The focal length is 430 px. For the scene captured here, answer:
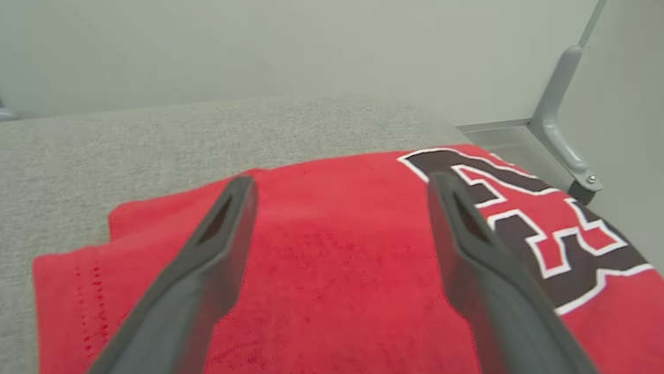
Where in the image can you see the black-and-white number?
(551, 234)

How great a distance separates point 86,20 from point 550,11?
71.7cm

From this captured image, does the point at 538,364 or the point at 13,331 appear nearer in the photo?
the point at 538,364

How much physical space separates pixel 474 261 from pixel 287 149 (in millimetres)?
207

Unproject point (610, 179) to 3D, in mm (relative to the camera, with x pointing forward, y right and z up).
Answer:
(1263, 818, 23)

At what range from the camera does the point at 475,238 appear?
3.44 inches

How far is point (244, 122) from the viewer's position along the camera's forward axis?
0.298m

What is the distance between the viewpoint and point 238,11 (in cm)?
56.8

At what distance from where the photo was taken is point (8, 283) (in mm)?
186

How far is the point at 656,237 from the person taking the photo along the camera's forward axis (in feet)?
3.651

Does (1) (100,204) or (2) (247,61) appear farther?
(2) (247,61)

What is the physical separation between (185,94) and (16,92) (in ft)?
0.725

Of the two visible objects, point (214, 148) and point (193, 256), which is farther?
point (214, 148)

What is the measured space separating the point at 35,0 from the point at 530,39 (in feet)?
2.476

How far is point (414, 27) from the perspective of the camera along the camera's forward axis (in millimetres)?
659

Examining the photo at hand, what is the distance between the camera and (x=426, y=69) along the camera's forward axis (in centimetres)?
72.0

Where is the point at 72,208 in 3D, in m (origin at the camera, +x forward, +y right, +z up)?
(0.222, -0.136, -0.011)

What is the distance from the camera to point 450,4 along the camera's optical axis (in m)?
0.651
